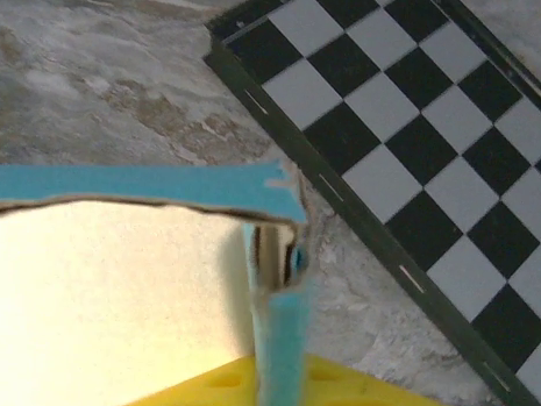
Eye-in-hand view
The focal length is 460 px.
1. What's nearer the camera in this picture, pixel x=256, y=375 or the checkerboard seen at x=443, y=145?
pixel x=256, y=375
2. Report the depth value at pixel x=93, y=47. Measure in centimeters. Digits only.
33.2
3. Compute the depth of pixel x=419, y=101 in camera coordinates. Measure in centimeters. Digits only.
31.8
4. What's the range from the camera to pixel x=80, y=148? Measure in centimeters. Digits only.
30.7
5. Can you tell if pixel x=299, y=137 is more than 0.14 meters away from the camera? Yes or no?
yes
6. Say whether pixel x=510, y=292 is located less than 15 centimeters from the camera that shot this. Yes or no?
no
